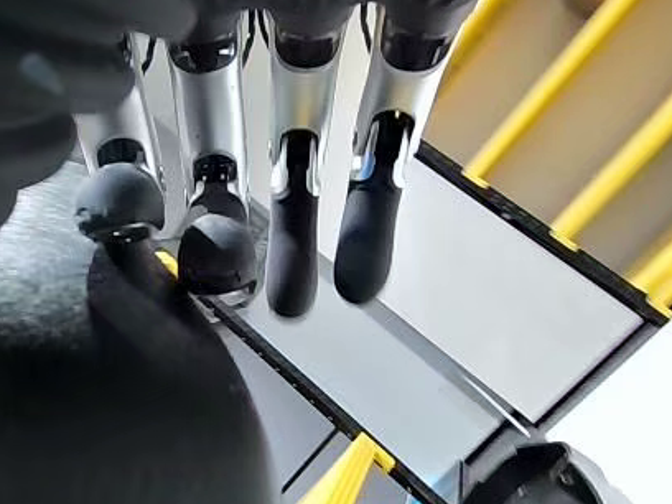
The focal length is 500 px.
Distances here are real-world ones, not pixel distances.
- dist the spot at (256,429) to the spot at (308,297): 68 millimeters
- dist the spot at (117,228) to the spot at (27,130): 40 millimeters
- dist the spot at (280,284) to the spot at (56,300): 76 millimeters
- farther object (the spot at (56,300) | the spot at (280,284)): the spot at (280,284)
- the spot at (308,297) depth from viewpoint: 154 millimeters
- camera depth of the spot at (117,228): 97 millimeters
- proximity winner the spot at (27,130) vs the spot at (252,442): the spot at (27,130)
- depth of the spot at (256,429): 89 millimeters
